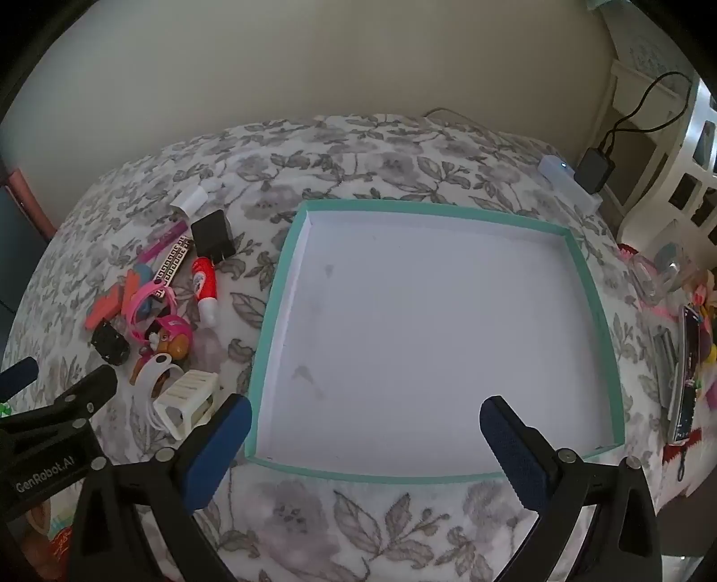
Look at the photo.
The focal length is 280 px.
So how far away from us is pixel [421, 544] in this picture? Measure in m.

About 0.141 m

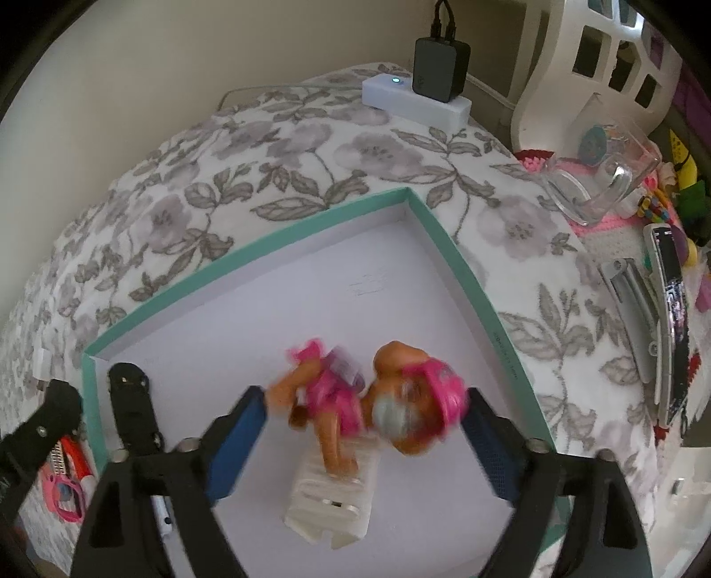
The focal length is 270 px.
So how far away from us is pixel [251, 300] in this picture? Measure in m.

About 0.171 m

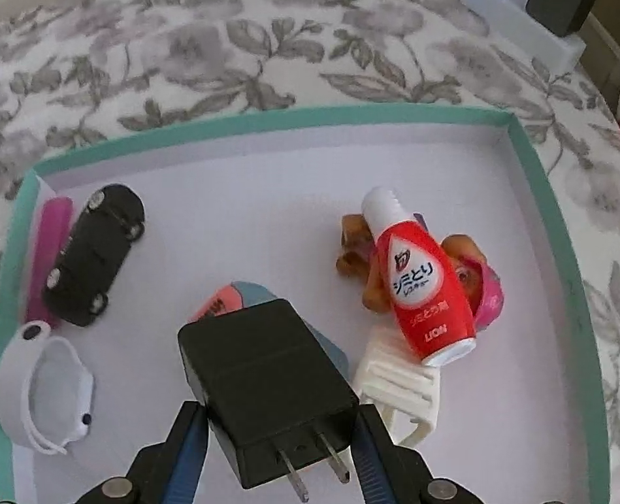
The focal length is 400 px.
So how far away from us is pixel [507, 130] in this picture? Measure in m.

About 0.219 m

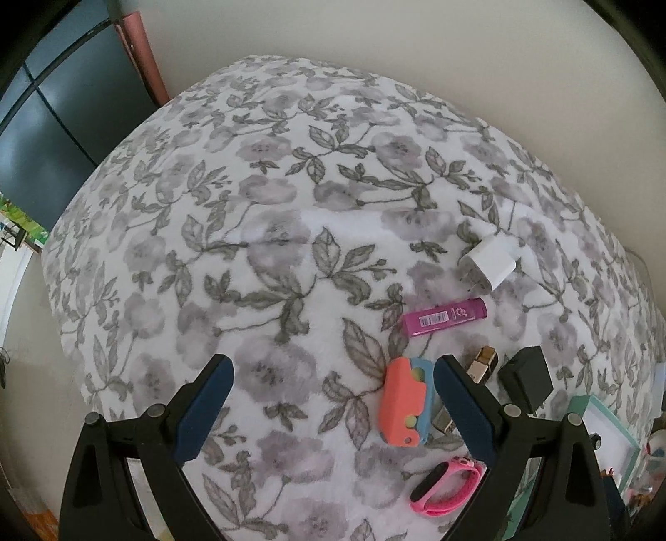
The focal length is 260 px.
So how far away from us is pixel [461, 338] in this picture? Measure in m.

About 0.206 m

